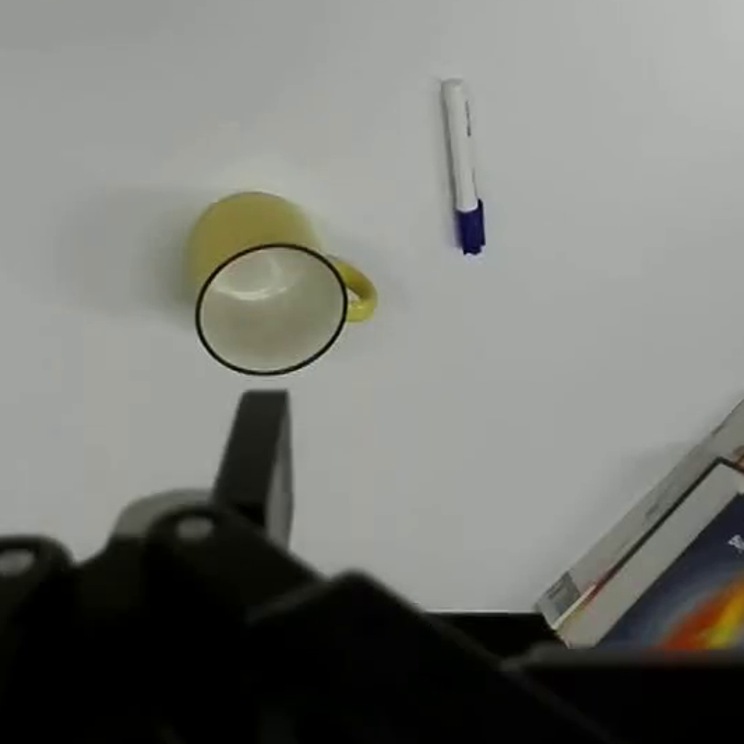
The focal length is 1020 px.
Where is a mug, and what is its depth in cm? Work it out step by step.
Pixel: (278, 293)
Endpoints: (196, 221), (323, 350)
Size in pixels = √((323 − 196)² + (350 − 221)²) = 181 px
Real size ≈ 11.9 cm
Depth = focal length × real size ÷ size in pixels = 1020 × 11.9 ÷ 181 = 67.1 cm
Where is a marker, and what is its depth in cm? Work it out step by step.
Pixel: (469, 210)
Endpoints: (455, 79), (473, 253)
Size in pixels = √((473 − 455)² + (253 − 79)²) = 175 px
Real size ≈ 12.9 cm
Depth = focal length × real size ÷ size in pixels = 1020 × 12.9 ÷ 175 = 75.2 cm
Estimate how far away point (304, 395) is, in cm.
79.6
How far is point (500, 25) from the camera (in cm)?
67.0
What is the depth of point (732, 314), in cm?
86.9
